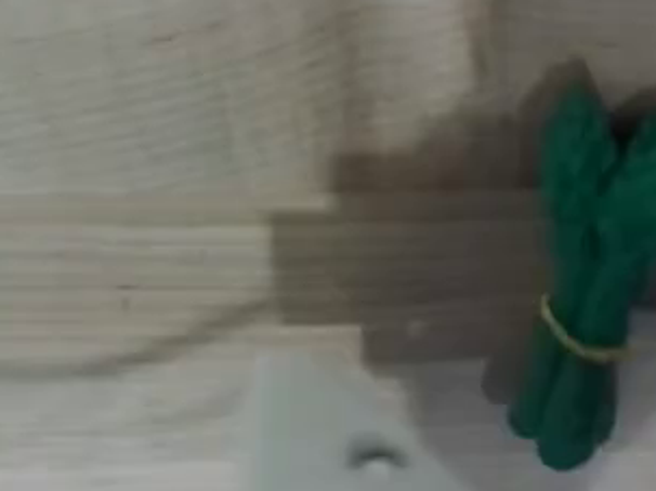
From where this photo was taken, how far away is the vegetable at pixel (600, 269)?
about 16.2 cm
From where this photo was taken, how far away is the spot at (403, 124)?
about 17.2 cm
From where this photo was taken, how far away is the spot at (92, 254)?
about 19.0 cm
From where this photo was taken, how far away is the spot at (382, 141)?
about 17.4 cm
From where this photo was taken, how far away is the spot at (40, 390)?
about 21.0 cm
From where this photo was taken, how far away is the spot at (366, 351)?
about 20.1 cm
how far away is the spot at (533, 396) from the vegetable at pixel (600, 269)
about 5.1 cm
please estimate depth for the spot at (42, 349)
about 20.4 cm
